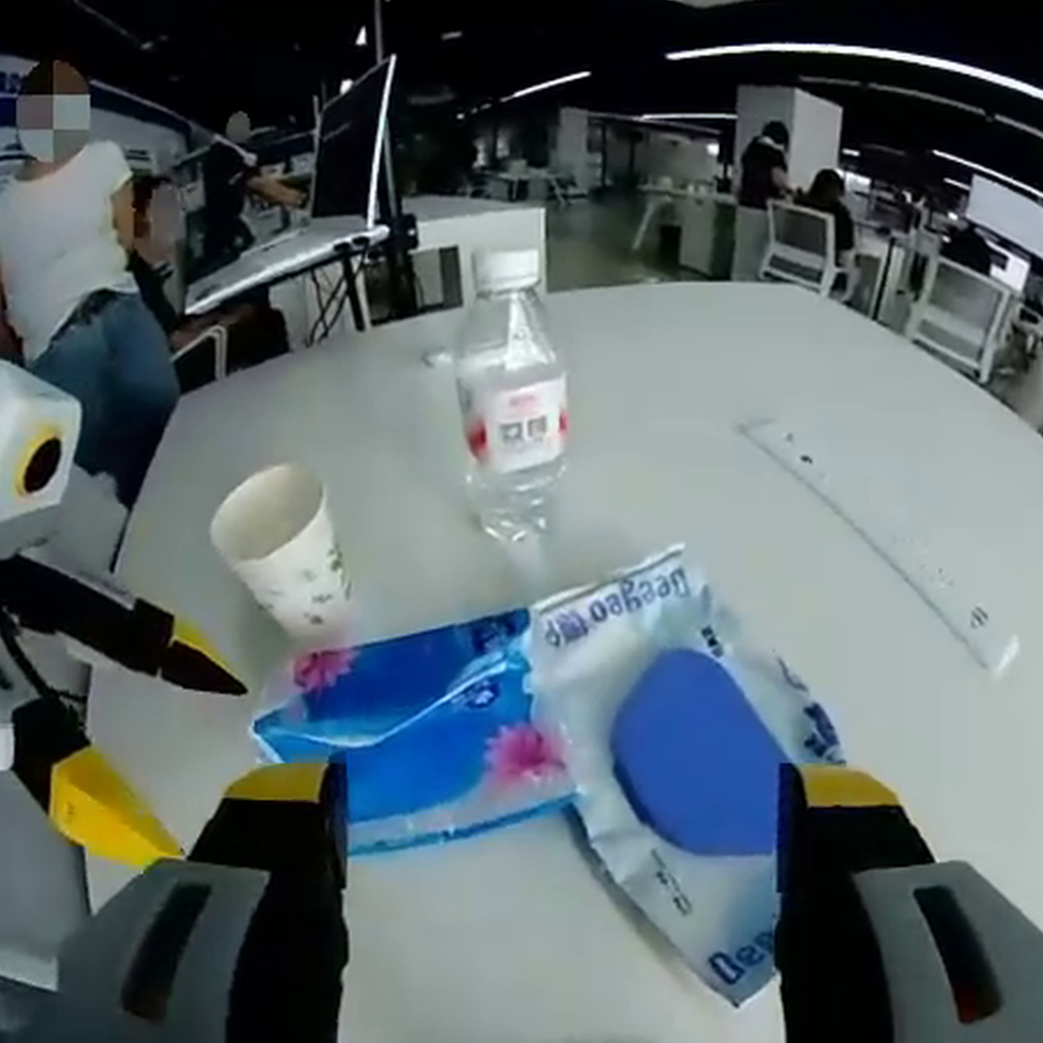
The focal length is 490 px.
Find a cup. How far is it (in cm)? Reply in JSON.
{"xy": [269, 528], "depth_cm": 24.5}
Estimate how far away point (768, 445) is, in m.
0.386
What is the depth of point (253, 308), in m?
1.366
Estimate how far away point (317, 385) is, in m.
0.486
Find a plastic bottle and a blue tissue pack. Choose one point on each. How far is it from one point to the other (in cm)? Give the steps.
Plastic bottle: pixel (509, 373), depth ≈ 22.1 cm
Blue tissue pack: pixel (424, 713), depth ≈ 18.3 cm
Gap across the image ≈ 15.3 cm
Depth gap = 22.1 − 18.3 = 3.8 cm
Straight-line distance = √(gap across the image² + depth gap²) = √(15.3² + 3.8²) = 15.8 cm
